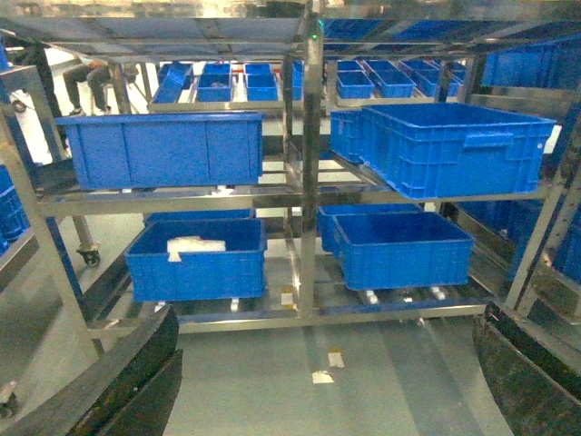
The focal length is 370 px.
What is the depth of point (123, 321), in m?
1.079
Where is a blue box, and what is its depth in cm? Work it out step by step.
Position in the image: (231, 272)
Edge pixels: (127, 262), (263, 257)
Size in pixels = √((263 - 127)² + (262 - 257)²) = 136 px
Physical size ≈ 40.7 cm
Depth = focal length · physical size / size in pixels = 370 · 40.7 / 136 = 110.7 cm
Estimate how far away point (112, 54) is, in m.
1.156
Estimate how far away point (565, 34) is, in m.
0.943
